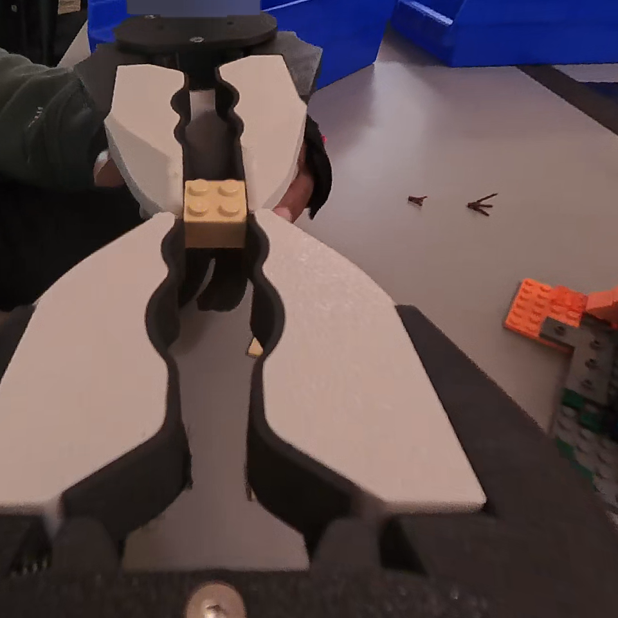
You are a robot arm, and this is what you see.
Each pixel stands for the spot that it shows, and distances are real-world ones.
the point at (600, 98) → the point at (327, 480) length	668 millimeters
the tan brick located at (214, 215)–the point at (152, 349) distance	53 millimeters
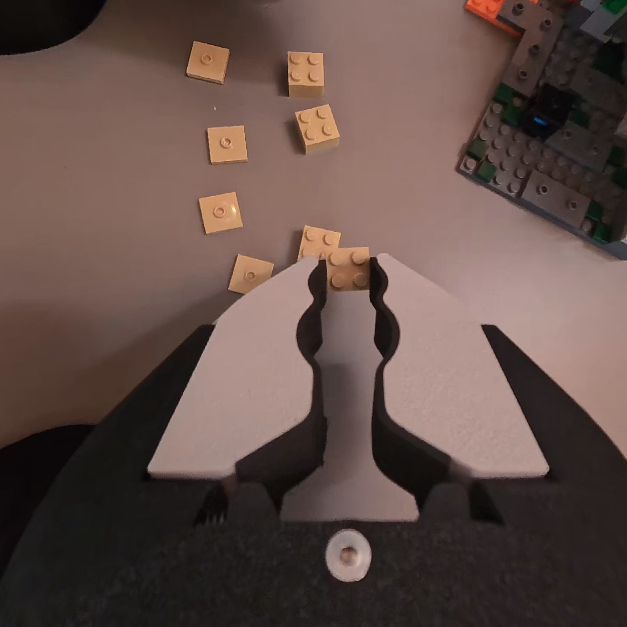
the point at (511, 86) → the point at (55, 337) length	236 millimeters
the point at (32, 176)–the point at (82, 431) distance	109 millimeters
